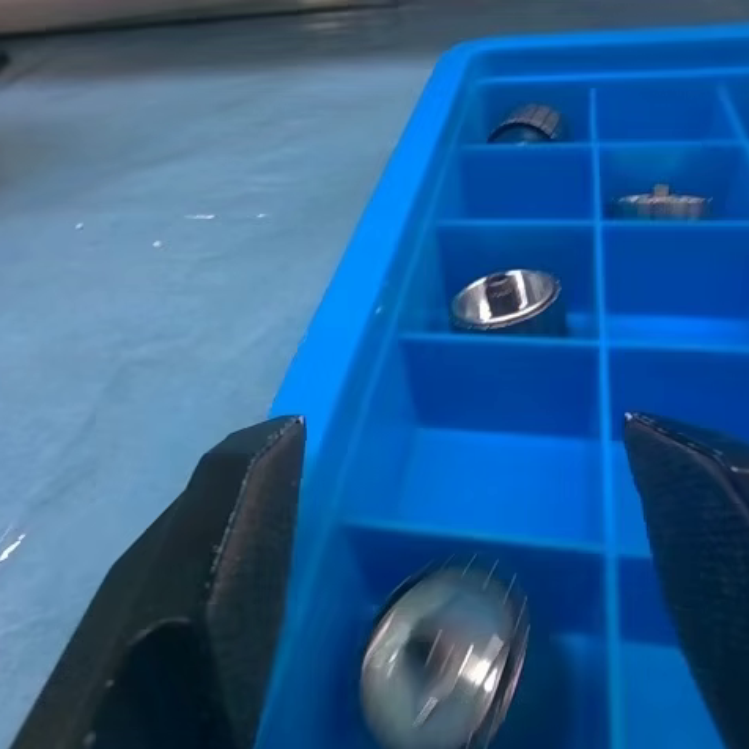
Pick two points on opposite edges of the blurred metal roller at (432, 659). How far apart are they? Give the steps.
True size: about 2.6 cm
Endpoints: (371, 641), (517, 685)
Size in the image = sqrt((517 - 371)^2 + (685 - 641)^2) = 152 px
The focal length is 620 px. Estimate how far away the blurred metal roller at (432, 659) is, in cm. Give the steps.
Depth = focal length * true size / size in the image = 620 * 2.6 / 152 = 10.6 cm
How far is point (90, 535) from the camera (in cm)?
17.0
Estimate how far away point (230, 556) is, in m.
0.07
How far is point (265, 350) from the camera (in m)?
0.22
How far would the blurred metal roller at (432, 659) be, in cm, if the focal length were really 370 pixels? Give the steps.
Depth = focal length * true size / size in the image = 370 * 2.6 / 152 = 6.3 cm
